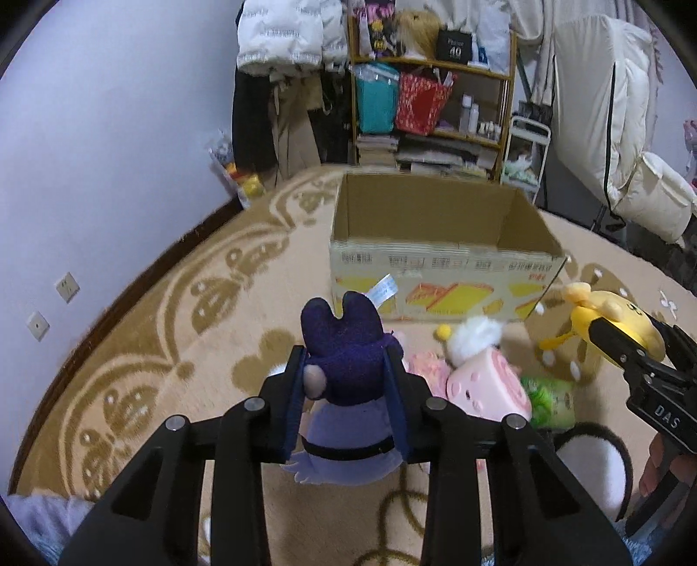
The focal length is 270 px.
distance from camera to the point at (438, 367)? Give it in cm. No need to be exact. 23 cm
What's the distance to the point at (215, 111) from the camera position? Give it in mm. 969 mm
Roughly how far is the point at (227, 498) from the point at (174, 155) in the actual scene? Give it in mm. 1262 mm
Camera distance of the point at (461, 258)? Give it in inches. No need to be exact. 9 in
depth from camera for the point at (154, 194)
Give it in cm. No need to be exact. 88 cm
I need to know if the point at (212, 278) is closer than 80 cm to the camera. yes
